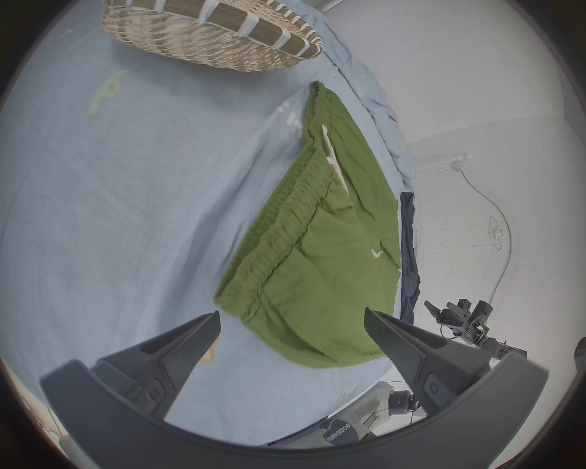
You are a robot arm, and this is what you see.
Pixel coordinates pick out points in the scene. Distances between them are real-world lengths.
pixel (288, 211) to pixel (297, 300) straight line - 7.6 centimetres
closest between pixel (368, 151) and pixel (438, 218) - pixel (368, 151)
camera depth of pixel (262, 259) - 11.7 centimetres
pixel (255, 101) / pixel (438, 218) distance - 125.5 centimetres
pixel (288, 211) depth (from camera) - 12.7 centimetres
